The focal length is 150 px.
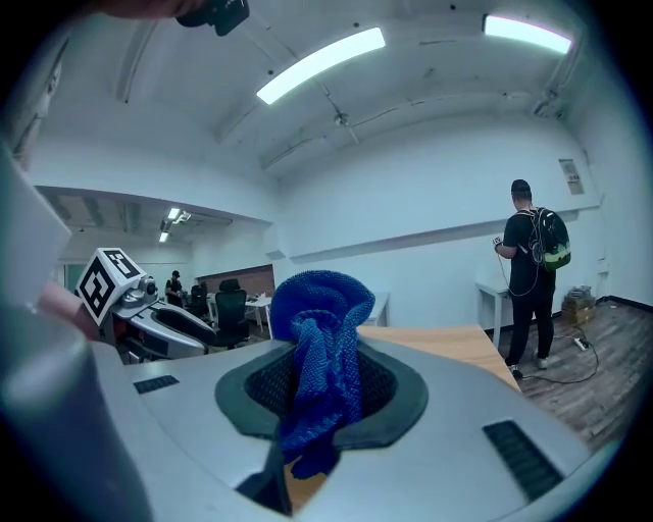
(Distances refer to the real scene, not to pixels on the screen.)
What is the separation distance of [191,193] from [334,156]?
7.451ft

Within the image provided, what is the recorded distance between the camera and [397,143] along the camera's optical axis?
6.136 feet

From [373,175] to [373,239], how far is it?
96.1 cm

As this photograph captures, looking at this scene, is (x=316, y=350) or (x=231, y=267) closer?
(x=316, y=350)

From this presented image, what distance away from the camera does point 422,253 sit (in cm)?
187.0

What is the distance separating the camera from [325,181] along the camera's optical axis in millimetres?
2481

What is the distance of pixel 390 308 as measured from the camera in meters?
2.08

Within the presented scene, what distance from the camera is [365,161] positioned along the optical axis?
213.3 centimetres

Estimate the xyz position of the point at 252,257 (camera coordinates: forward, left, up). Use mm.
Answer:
(3487, 1682, 38)

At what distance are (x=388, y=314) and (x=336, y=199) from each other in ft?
6.39

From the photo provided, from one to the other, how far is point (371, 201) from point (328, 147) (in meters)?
1.27

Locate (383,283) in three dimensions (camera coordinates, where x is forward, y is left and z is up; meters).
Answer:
(2.139, -0.864, -0.361)

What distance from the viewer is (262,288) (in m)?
3.40

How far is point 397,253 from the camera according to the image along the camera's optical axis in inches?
80.53

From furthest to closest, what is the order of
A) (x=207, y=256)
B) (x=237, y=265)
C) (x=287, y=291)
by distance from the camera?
(x=207, y=256)
(x=237, y=265)
(x=287, y=291)

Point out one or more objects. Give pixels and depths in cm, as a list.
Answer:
- bunched blue cloth (321,317): 8.7 cm

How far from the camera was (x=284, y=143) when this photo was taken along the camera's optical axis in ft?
7.59

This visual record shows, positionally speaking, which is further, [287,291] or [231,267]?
[231,267]
